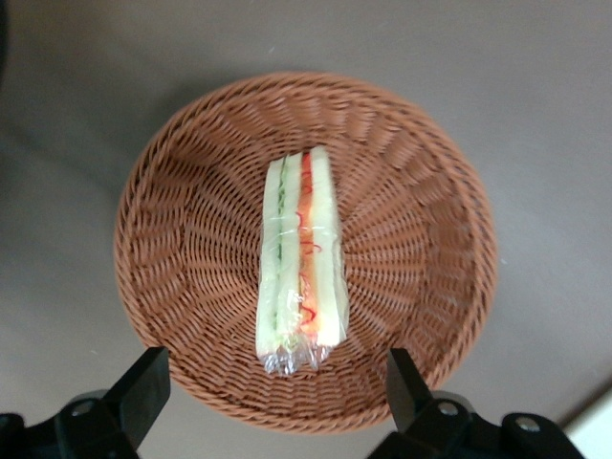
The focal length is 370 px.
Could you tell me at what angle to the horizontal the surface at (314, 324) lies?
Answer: About 34 degrees
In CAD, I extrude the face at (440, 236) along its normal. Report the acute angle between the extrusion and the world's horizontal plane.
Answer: About 28 degrees
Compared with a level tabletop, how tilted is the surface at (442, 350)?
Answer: About 70 degrees
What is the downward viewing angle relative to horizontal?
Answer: About 75 degrees
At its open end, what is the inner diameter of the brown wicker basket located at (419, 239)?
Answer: About 27 centimeters
